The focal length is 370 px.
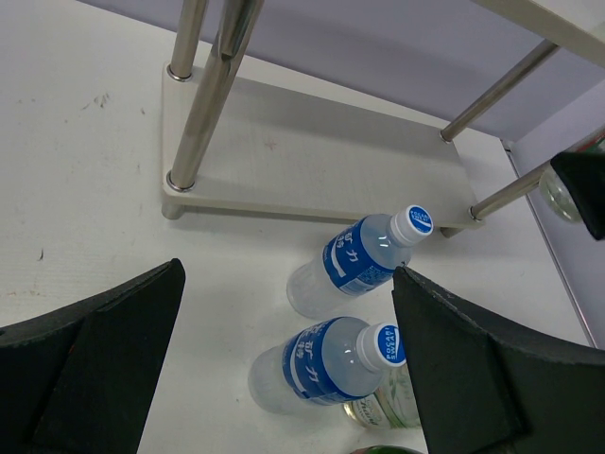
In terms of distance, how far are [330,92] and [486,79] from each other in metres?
0.338

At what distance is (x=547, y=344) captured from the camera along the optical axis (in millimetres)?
73

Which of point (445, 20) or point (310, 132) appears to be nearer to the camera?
point (310, 132)

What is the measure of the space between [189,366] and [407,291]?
0.308 meters

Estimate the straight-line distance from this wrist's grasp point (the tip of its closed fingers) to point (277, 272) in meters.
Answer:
0.319

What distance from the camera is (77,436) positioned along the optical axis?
3.26 inches

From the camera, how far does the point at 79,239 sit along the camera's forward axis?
1.245ft

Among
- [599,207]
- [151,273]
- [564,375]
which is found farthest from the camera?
[599,207]

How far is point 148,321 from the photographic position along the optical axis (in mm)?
118

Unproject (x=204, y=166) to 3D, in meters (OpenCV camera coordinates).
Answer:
(-0.107, -0.069, 0.409)

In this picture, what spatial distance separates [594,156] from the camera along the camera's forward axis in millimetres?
274

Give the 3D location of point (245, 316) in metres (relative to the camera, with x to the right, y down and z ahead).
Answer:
(-0.064, 0.099, 0.422)

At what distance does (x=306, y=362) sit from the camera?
0.937 ft

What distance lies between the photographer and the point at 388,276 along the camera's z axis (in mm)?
346

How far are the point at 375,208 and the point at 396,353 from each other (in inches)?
11.27

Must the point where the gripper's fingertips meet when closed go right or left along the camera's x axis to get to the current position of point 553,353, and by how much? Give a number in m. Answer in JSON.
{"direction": "right", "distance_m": 0.050}

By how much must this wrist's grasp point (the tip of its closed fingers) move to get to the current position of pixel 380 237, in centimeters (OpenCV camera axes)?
(7.7, -1.0, 18.2)

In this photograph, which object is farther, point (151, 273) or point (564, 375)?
point (151, 273)

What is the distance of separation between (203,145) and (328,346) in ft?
0.673

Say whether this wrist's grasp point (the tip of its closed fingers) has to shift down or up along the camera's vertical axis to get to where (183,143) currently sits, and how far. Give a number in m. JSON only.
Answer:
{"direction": "up", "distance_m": 0.096}

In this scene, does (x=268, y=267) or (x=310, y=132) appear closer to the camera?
(x=268, y=267)

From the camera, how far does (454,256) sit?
0.632m

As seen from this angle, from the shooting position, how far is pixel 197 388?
14.44 inches

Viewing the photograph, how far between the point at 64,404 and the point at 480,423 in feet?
0.287

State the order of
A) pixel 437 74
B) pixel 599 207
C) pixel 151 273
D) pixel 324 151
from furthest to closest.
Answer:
1. pixel 437 74
2. pixel 324 151
3. pixel 599 207
4. pixel 151 273

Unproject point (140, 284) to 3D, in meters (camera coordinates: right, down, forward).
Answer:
(-0.051, 0.017, 0.116)

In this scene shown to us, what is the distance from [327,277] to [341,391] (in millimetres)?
138
